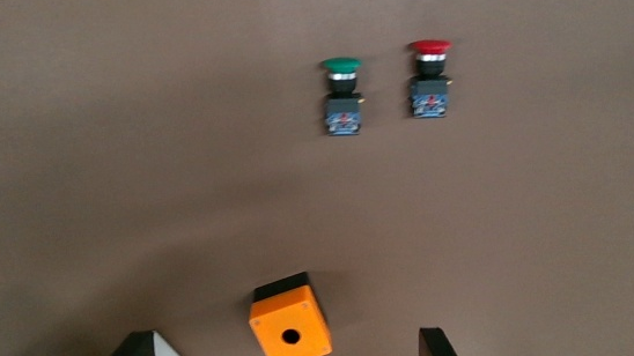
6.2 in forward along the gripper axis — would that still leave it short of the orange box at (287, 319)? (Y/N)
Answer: Y
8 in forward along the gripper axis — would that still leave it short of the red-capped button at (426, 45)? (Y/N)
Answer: Y
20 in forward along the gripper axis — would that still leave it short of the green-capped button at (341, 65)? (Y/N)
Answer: N
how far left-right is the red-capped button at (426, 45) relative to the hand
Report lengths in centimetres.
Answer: Approximately 12.4 cm right.
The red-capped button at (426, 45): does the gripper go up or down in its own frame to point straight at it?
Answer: Move up.
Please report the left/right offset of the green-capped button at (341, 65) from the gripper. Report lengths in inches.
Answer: About 1.5 in right.
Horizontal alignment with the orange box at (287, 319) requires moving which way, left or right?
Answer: From what I can see, left.
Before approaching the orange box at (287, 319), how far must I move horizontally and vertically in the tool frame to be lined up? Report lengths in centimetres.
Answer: The gripper should go 2.0 cm left and 14.3 cm down.
